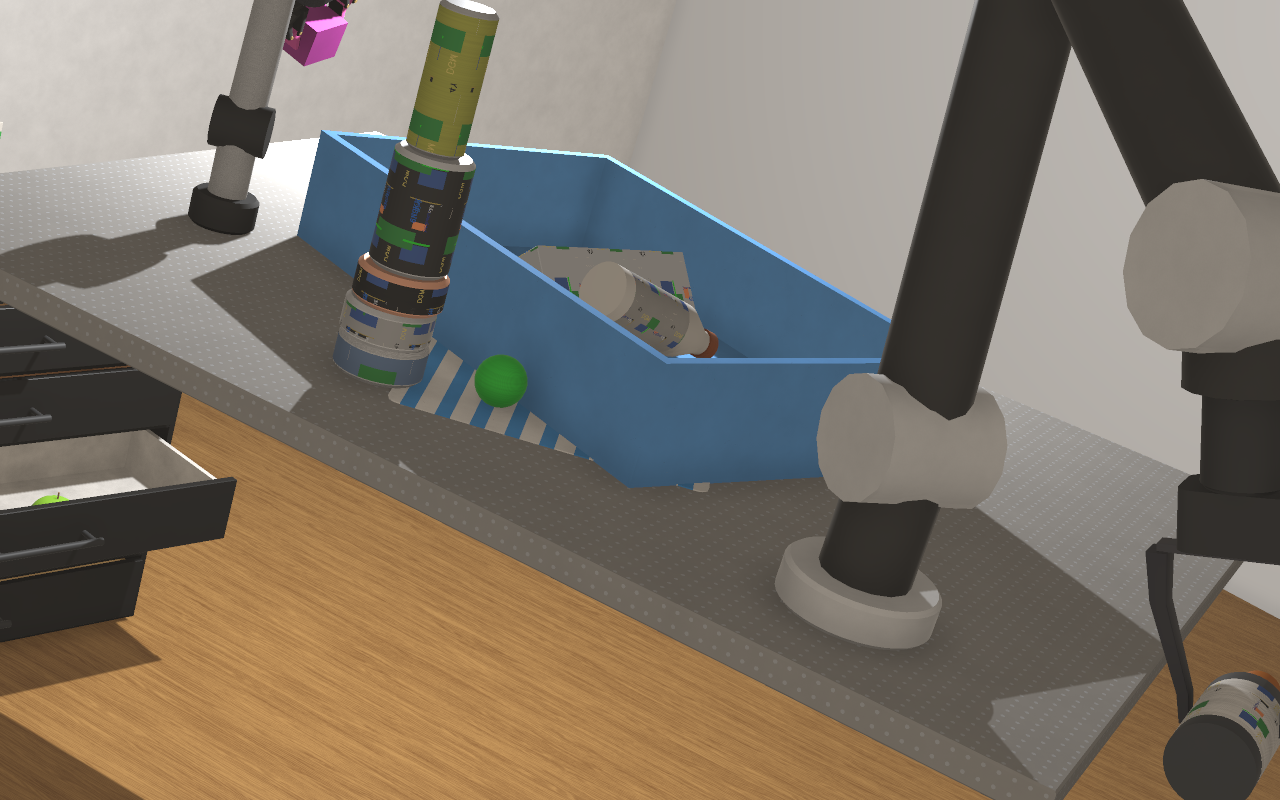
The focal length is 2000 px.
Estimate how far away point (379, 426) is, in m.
1.73
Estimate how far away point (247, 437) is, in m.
3.99
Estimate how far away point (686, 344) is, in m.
1.94
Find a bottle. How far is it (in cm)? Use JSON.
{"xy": [647, 311], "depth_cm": 188.3}
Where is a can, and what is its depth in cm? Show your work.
Location: (398, 291)
Edges: (355, 276), (444, 303)
Size in the image = √((444 − 355)² + (303 − 276)²) = 93 px
True size ≈ 8.3 cm
Depth = focal length × true size / size in the image = 2000 × 8.3 / 93 = 178.5 cm
